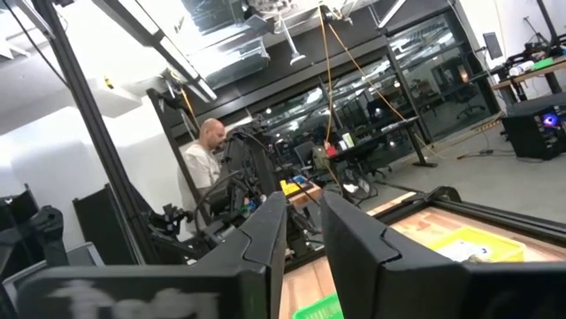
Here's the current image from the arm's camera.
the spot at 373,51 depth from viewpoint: 4.6 m
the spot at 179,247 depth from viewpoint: 0.8 m
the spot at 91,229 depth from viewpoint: 3.4 m
